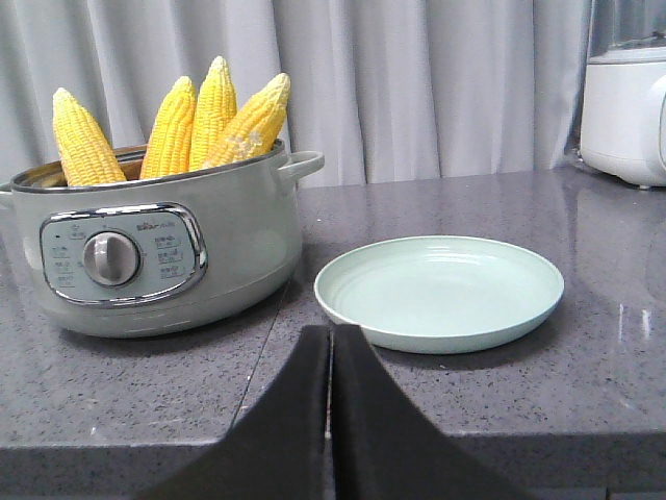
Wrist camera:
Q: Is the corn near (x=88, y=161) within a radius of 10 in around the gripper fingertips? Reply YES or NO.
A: NO.
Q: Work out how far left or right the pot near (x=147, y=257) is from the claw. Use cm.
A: 13.2 cm left, approximately.
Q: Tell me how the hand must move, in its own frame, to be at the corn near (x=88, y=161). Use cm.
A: The hand-frame displacement from the fingertips to the corn near (x=88, y=161) is 22.4 cm left, 4.0 cm down and 38.0 cm forward.
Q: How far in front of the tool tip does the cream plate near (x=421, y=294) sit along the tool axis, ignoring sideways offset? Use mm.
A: The cream plate near (x=421, y=294): 295 mm.
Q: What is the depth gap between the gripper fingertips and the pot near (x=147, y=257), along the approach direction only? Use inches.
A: Something like 9.6 in.
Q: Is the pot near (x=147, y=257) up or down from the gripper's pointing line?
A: For pointing at the pot near (x=147, y=257), the required vertical shift in the gripper frame is down.
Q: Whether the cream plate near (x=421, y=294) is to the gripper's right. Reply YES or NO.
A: YES.
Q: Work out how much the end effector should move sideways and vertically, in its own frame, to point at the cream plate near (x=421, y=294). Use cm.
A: Move the gripper 8.0 cm right and 13.7 cm down.
